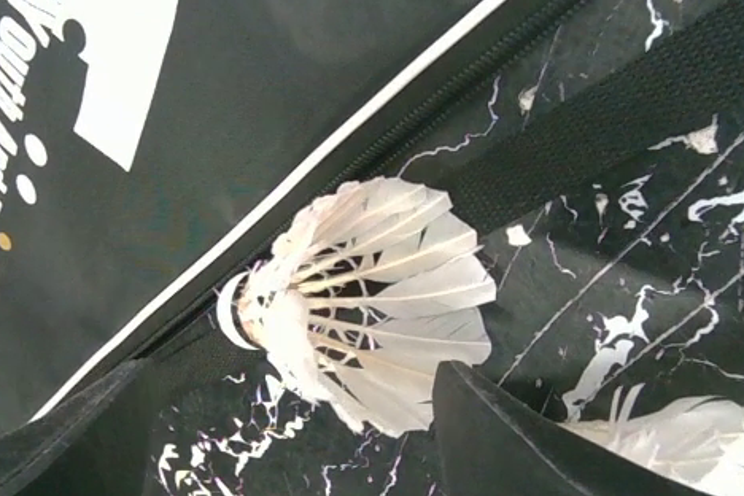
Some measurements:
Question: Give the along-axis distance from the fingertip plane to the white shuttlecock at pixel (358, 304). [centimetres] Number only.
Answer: 4

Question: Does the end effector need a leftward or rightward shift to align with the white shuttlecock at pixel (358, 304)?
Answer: right

